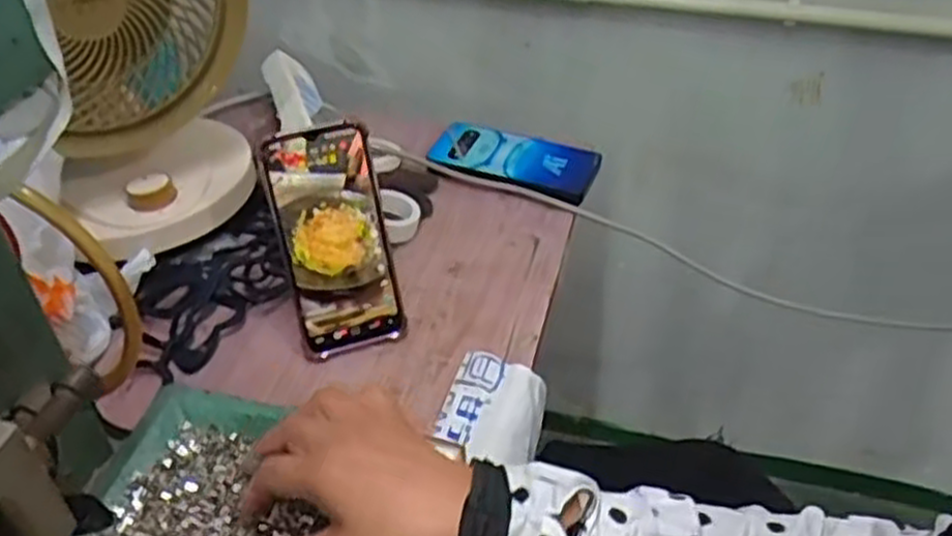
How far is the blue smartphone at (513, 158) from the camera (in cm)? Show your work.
Edge pixels: (439, 136), (593, 180)
Actual size across the line of sight ≈ 15.5 cm
Apparent size = √((593 - 439)² + (180 - 136)²) = 160 px
Focal length ≈ 810 px
Distance from the camera = focal length × actual size / apparent size = 810 × 15.5 / 160 = 78.5 cm
